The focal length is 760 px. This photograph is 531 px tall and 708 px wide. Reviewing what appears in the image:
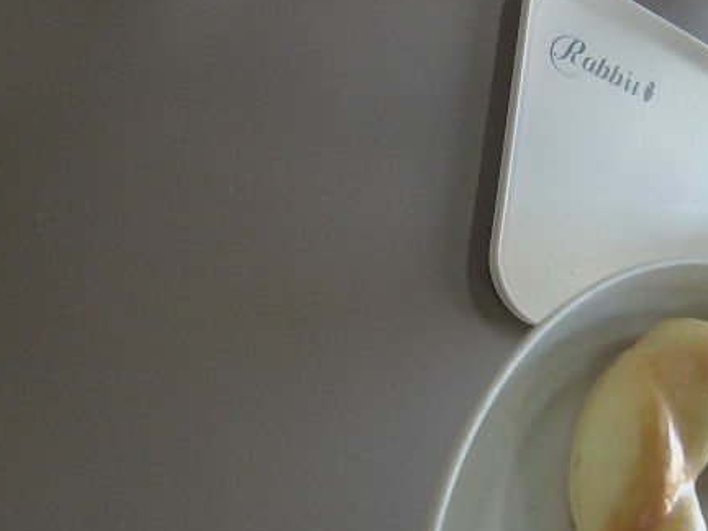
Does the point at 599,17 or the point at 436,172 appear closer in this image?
the point at 436,172

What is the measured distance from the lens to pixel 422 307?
14.91 inches

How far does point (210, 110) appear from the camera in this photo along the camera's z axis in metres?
0.345

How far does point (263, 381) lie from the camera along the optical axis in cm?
33.4

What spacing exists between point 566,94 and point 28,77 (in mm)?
290

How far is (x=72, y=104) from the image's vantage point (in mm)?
318

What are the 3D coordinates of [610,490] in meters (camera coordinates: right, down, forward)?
(0.063, 0.056, 0.185)

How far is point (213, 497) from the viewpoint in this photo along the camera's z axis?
0.315m

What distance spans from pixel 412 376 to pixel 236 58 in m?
0.171

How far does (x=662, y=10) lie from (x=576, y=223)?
17.8cm

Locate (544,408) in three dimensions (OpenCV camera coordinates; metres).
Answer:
(0.050, 0.038, 0.199)

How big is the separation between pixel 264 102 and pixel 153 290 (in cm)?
10.4

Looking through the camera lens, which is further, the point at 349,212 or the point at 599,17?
the point at 599,17

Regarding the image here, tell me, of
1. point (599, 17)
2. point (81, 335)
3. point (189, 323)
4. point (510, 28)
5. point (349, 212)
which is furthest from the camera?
point (599, 17)

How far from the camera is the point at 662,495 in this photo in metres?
0.177

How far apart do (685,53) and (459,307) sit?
0.259 meters

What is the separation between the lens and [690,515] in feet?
0.582

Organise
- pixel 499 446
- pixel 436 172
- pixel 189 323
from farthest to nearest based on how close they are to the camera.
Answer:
pixel 436 172 > pixel 189 323 > pixel 499 446

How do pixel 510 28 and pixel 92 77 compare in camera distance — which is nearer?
pixel 92 77

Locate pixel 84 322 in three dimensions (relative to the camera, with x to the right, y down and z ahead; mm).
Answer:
(-107, 22, 304)

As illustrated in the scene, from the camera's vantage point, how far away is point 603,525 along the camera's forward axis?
0.184 meters

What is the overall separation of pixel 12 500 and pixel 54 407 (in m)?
0.037

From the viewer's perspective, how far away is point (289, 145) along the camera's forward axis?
36.0 cm
